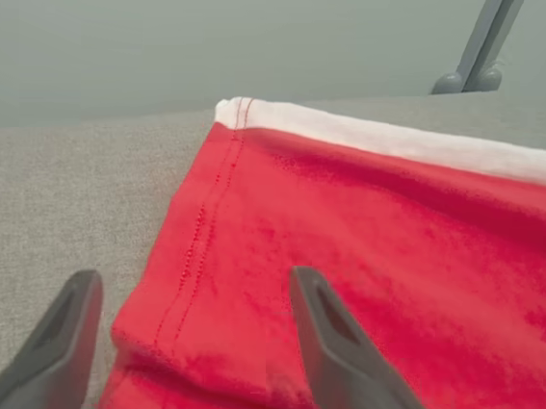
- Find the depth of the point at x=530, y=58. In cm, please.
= 71.8
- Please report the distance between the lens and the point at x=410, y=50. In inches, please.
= 24.5
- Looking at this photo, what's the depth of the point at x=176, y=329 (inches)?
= 5.2
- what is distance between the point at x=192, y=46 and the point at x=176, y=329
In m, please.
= 0.436
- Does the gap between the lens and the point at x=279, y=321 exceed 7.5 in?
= No
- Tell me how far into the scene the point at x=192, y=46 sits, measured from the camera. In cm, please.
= 51.1
